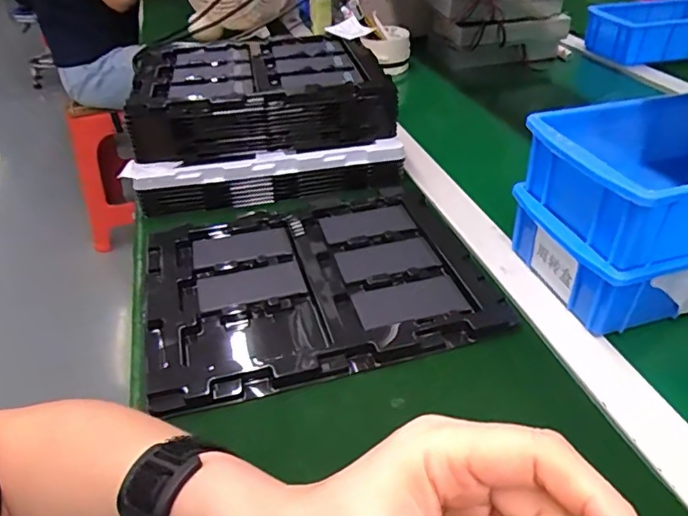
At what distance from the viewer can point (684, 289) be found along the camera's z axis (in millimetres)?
387

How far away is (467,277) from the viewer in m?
0.457

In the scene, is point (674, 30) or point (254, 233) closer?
point (254, 233)

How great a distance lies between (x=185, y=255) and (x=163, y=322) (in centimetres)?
9.6

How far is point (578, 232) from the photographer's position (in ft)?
1.282

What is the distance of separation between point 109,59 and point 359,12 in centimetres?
89.8

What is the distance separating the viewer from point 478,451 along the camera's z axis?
17.2 cm

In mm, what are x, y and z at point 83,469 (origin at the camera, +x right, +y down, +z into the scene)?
(-128, 104, 261)

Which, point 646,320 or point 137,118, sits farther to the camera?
point 137,118

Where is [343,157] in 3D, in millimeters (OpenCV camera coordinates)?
(0, -108, 573)

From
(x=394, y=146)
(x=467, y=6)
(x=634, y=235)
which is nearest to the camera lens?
(x=634, y=235)

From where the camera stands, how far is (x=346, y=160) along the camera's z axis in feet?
1.880

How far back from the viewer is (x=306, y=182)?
0.573m

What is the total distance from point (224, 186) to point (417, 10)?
1.958ft

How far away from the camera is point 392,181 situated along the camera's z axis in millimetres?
584

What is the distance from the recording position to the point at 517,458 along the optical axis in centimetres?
16.5

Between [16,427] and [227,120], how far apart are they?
1.139ft

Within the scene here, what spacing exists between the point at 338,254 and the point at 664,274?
0.257 metres

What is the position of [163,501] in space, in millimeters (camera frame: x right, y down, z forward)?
(-77, 104, 227)

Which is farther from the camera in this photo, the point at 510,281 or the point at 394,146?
the point at 394,146

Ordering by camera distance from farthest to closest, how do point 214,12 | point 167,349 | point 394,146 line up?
point 214,12, point 394,146, point 167,349

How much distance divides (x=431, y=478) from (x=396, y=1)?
36.52 inches

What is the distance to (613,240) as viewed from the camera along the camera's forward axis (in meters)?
0.356
